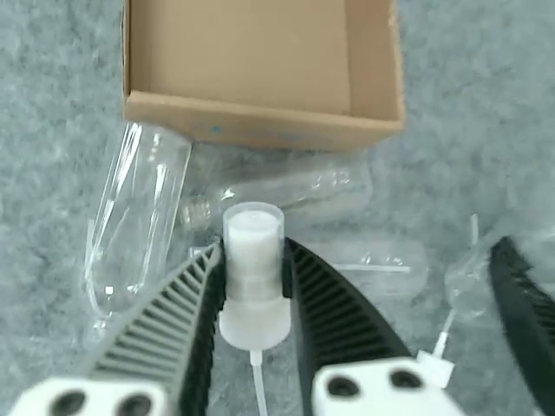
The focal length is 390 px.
Checking: how far is pixel [45, 237] from my camera right now (inches)? Roughly is fine. Digits only. 8
Estimate the camera's range to pixel [367, 289]. In inches, please. Roughly is fine. Digits only. 10
Tell me which of pixel [29, 240] and pixel [190, 74] is more distant from the lens. pixel [190, 74]
